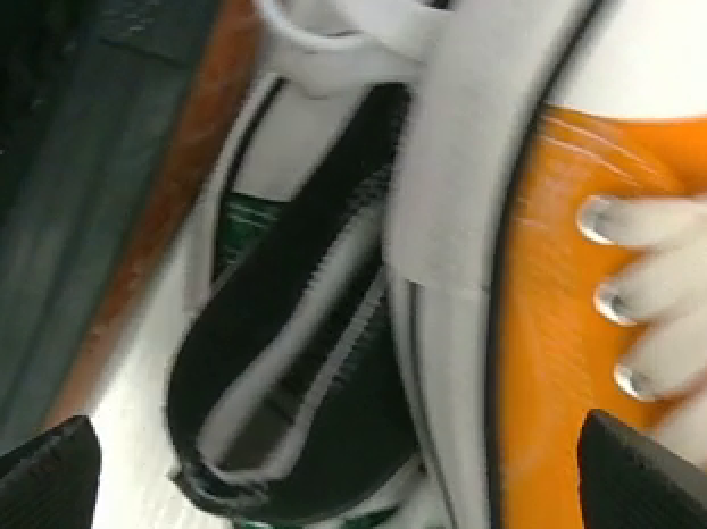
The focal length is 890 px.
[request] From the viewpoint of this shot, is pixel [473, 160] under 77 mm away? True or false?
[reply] false
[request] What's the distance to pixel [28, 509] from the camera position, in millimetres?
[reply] approximately 114 mm
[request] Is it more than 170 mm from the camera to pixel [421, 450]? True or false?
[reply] true
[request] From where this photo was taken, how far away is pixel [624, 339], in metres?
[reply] approximately 0.17 m
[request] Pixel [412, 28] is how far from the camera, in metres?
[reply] approximately 0.17 m
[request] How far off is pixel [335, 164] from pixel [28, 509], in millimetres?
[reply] approximately 113 mm
